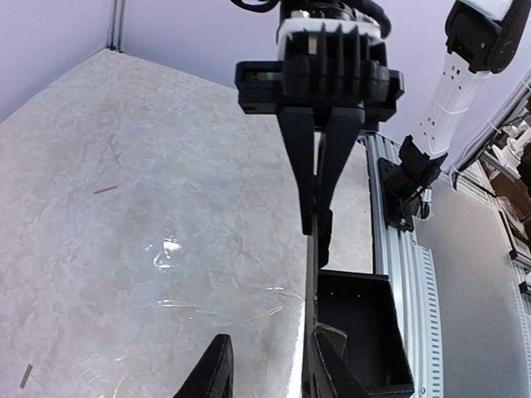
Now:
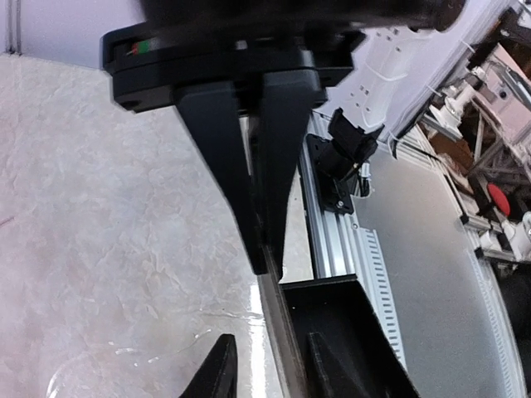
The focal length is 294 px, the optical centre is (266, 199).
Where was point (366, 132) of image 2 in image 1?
[431, 158]
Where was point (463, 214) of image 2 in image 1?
[512, 249]
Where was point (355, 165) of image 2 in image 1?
[419, 188]
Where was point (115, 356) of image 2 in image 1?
[195, 315]
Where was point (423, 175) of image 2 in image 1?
[479, 208]
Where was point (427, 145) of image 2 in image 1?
[486, 182]
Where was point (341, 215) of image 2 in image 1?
[402, 232]
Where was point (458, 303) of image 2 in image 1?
[497, 330]
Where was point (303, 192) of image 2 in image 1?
[371, 207]
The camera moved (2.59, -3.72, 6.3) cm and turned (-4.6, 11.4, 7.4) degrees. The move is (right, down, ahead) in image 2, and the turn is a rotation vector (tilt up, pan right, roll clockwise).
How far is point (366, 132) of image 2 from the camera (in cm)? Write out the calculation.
Same point in image 1: (431, 158)
Lens distortion: too large to triangulate
Depth by eye ≈ 43.0 cm
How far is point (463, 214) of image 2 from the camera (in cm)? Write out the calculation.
Same point in image 1: (512, 249)
Lens distortion: too large to triangulate
Depth by eye ≈ 70.8 cm
